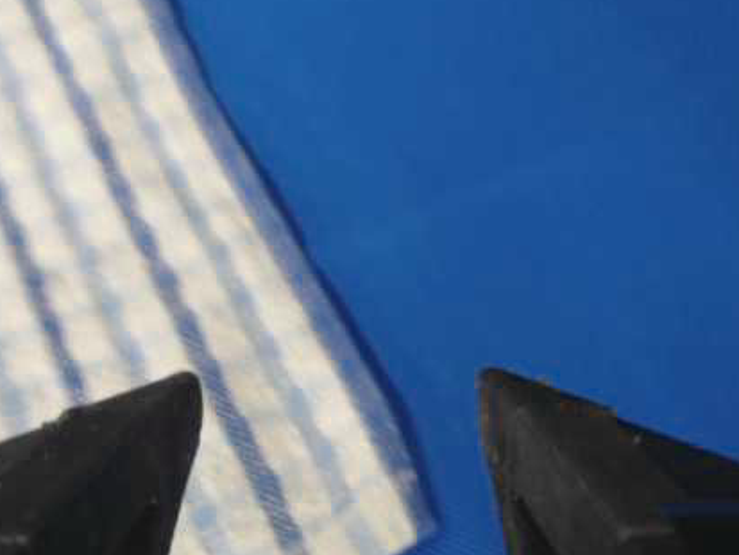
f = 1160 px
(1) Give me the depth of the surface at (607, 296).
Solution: 26.5 cm
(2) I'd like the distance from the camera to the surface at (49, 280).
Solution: 26.5 cm
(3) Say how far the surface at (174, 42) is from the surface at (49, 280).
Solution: 7.3 cm
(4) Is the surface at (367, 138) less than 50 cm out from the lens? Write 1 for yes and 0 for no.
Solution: 1
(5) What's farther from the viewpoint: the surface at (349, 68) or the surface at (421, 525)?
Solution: the surface at (349, 68)
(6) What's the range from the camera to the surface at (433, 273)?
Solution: 26.8 cm
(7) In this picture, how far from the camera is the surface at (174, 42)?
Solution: 29.8 cm
